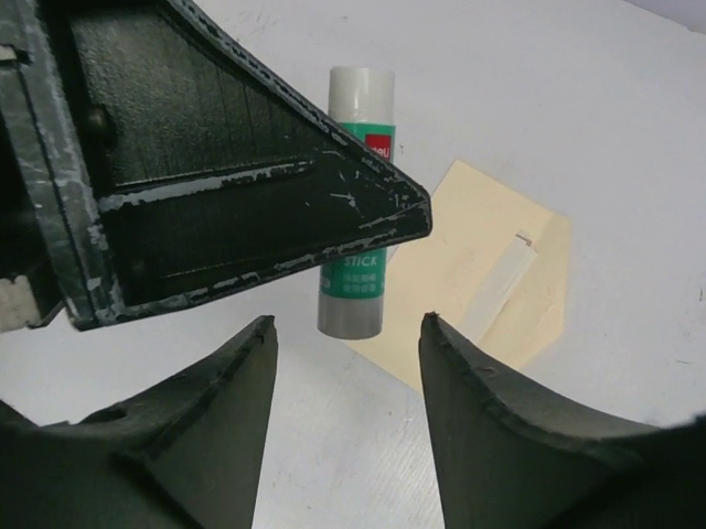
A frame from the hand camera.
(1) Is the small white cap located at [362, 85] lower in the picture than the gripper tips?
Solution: no
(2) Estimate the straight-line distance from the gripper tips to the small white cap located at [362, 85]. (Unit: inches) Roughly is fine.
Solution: 3
